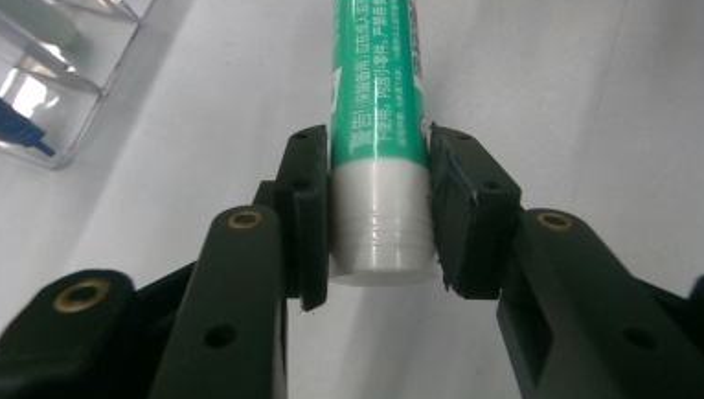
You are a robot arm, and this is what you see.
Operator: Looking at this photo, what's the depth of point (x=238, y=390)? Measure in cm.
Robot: 4.6
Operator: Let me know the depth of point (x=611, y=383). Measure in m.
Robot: 0.048
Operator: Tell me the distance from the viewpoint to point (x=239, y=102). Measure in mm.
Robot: 182
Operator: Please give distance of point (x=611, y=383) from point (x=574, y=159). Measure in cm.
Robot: 12.8
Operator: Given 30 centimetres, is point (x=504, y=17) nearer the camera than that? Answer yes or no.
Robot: yes
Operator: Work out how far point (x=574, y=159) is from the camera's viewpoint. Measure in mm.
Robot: 157
